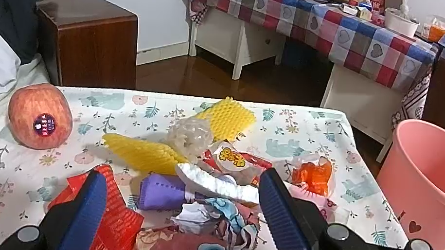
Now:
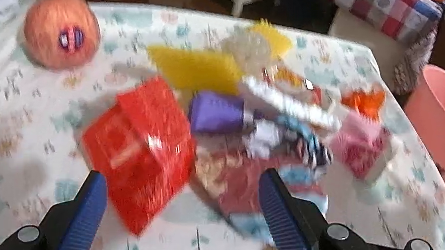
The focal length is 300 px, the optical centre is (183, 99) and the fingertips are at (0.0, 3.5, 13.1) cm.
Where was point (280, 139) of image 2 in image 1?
[208, 218]
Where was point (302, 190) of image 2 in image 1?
out of view
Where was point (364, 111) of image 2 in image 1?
[312, 184]
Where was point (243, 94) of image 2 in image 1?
[181, 177]
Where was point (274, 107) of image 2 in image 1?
[206, 188]
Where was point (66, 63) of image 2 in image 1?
[42, 145]
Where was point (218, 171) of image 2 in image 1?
[152, 244]
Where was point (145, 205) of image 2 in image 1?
out of view
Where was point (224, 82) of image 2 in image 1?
[165, 166]
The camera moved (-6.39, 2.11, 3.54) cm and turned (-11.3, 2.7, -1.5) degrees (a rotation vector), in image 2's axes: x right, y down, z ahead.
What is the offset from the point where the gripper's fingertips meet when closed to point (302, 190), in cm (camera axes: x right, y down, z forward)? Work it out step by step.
Same point in image 1: out of view, so can't triangulate
Depth ≈ 16.9 cm
Right of the camera ≈ 7.3 cm
Down from the camera ≈ 5.6 cm
From the fingertips = (right, down, depth) - fingertips = (7.3, 5.6, 16.9) - (0.0, 3.5, 13.1) = (7.3, 2.1, 3.8) cm
Between the fingers? no
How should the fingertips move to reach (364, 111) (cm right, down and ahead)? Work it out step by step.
Same point in image 1: (312, 184)
Lens distortion: too large to triangulate
Depth ≈ 25.9 cm
Right of the camera ≈ 17.9 cm
Down from the camera ≈ 1.1 cm
From the fingertips = (right, down, depth) - fingertips = (17.9, 1.1, 25.9) - (0.0, 3.5, 13.1) = (17.9, -2.4, 12.8) cm
Between the fingers? no
